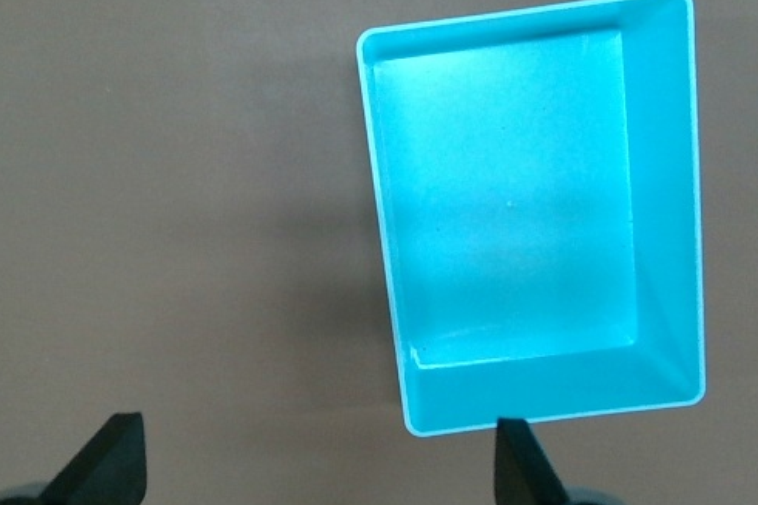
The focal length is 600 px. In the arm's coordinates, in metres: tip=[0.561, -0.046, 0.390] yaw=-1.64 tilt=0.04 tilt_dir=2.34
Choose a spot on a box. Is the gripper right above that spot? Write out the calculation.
Box: at (547, 399)
Spot straight below the gripper: (359, 219)
Offset right in the picture ≈ 0.159 m
Offset up in the picture ≈ -0.146 m
Picture right, in the arm's axes = (cos(yaw), sin(yaw)) = (cos(-1.64), sin(-1.64)) = (-0.069, -0.998)
Picture up, in the arm's axes = (-sin(yaw), cos(yaw)) = (0.998, -0.069)
Move = offset right * picture right + offset up * picture up = 0.159 * (-0.069, -0.998) + (-0.146) * (0.998, -0.069) = (-0.157, -0.149) m
Target = tip + move = (0.561, -0.046) + (-0.157, -0.149) = (0.404, -0.195) m
Length of the move = sqrt((-0.157)^2 + (-0.149)^2) = 0.216 m
Lined up (within 0.02 m)? 0.216 >= 0.02, so no
